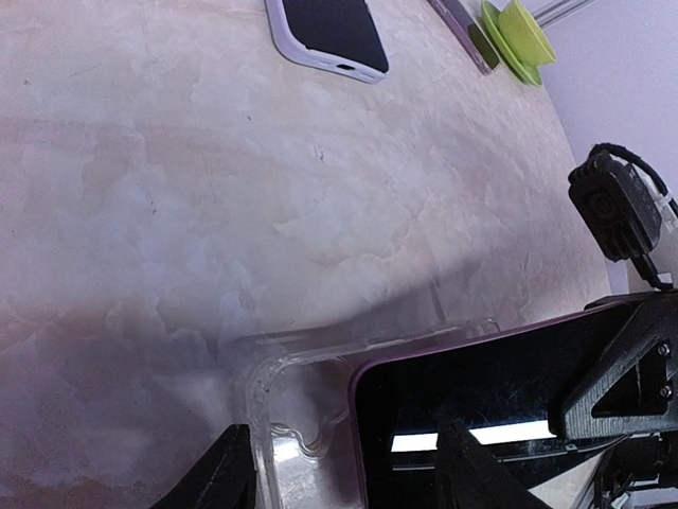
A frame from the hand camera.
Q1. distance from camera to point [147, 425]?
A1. 92 millimetres

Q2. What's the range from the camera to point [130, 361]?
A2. 95 millimetres

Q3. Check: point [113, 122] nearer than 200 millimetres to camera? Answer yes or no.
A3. yes

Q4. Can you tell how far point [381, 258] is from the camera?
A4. 170 millimetres

